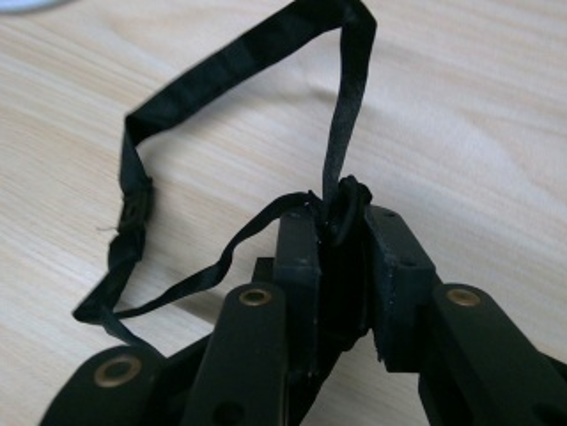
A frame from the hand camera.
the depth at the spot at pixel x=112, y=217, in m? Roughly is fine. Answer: 0.16 meters
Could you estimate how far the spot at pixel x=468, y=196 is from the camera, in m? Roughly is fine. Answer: 0.14 meters
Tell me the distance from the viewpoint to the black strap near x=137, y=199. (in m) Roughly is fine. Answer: 0.16 meters
